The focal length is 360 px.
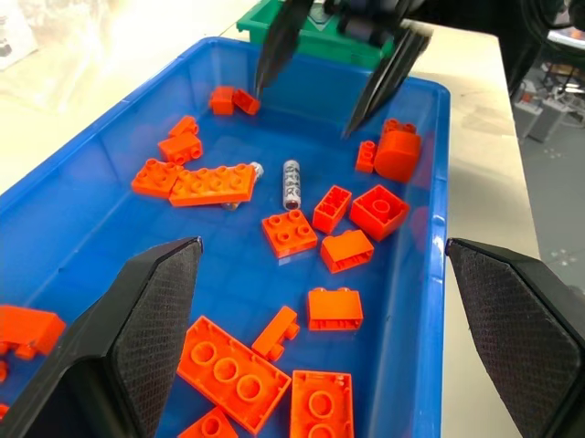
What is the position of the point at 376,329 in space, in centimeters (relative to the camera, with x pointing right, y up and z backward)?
(4.9, -6.3, -21.1)

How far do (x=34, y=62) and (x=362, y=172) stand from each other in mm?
346

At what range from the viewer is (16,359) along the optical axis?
0.613 feet

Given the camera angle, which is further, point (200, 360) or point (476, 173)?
point (476, 173)

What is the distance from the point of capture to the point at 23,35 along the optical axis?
39.8 centimetres

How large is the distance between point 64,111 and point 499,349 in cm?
41.1

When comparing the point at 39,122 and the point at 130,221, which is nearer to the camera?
the point at 130,221

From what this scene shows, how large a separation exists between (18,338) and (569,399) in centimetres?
22.5

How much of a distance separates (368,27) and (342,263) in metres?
0.155

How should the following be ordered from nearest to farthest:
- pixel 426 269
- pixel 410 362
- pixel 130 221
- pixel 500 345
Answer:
pixel 500 345 → pixel 410 362 → pixel 426 269 → pixel 130 221

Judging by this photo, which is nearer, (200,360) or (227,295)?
(200,360)

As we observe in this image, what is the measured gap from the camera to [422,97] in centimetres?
31.8

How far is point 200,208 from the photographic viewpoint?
26.9 centimetres

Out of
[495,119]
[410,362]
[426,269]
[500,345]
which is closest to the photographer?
[500,345]

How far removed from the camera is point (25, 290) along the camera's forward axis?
20.6 cm

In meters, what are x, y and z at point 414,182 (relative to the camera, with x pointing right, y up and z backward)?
(0.090, 0.029, -0.267)

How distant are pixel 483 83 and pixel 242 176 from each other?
0.392m

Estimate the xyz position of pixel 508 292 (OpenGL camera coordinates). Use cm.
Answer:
(4.5, -1.5, -7.4)

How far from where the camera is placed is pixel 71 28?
1.251ft

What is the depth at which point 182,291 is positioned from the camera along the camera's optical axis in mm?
86

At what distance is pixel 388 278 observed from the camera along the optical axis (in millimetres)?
233

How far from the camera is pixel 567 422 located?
6.1 cm

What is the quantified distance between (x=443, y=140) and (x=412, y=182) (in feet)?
0.126
